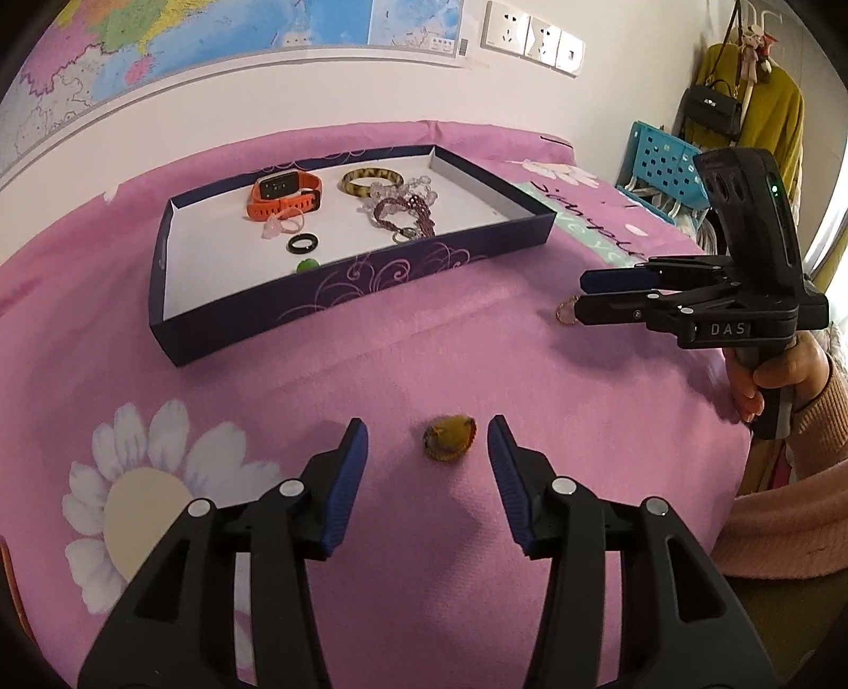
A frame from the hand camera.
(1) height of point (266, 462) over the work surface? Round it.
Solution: Its height is 0 cm.
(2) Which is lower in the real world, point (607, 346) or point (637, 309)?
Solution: It's point (607, 346).
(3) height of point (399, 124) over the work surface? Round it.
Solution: Its height is 4 cm.
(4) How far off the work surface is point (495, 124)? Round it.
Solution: It's 4 cm up.
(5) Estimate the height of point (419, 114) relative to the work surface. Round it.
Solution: Its height is 5 cm.
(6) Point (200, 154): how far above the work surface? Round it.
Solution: Its height is 4 cm.
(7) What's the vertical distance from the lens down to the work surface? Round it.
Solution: The camera is at 13 cm.
